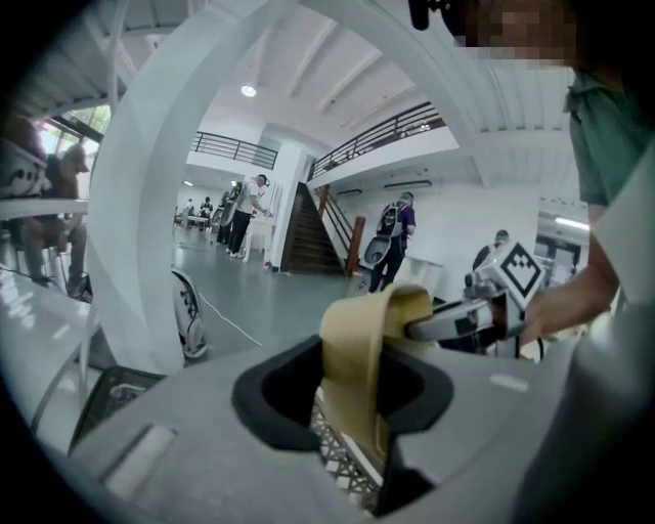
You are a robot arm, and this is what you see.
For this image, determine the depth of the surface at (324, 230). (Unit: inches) Close to 162.8 in.
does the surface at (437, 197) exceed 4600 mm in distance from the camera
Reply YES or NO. NO
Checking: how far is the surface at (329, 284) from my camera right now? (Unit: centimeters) Looks like 248.6 cm.
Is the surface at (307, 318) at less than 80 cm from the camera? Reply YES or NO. NO
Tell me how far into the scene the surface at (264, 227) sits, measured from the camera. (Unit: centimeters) Depth: 250.7 cm.
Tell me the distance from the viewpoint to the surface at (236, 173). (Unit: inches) The surface at (236, 173) sits about 174.7 in away.
